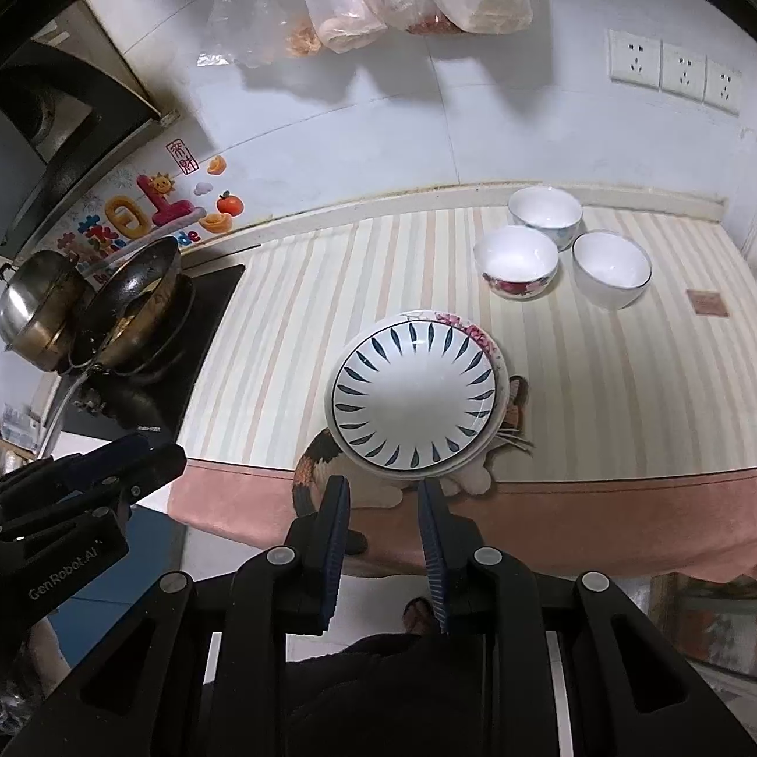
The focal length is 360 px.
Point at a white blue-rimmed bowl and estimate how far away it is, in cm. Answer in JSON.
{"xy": [418, 392], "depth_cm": 42.0}
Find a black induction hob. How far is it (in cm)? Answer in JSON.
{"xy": [149, 400], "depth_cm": 58.8}
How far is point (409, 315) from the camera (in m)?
0.439
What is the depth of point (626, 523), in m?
0.308
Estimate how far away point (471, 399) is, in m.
0.389
